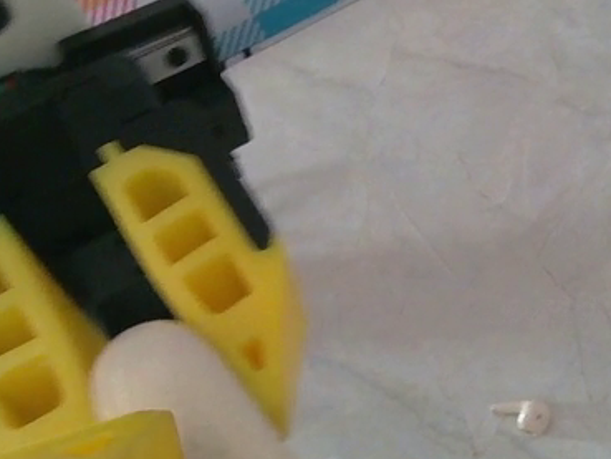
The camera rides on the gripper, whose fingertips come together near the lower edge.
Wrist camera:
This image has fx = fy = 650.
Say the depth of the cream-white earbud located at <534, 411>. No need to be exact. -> 337 mm
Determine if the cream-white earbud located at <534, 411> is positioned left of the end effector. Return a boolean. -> False
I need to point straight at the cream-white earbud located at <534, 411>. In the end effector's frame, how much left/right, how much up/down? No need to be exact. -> Right by 72 mm, then down by 176 mm
